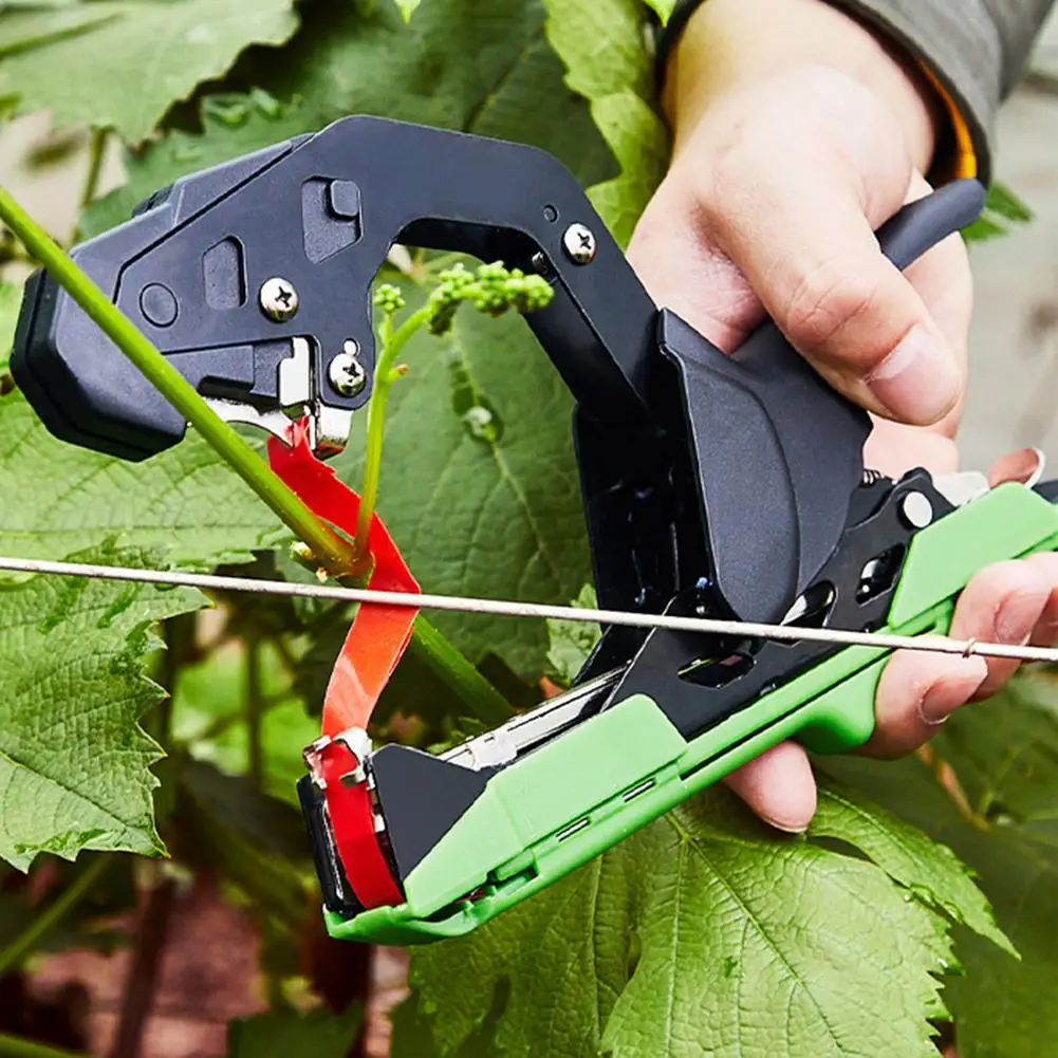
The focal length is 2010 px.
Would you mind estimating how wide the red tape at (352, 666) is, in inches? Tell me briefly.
The physical width of the red tape at (352, 666) comes out to 0.5 inches.
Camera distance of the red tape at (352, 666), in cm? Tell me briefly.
Seen from the camera, the red tape at (352, 666) lies at a depth of 35.9 centimeters.
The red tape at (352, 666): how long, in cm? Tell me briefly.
Tip to tip, the red tape at (352, 666) measures about 8.6 centimeters.
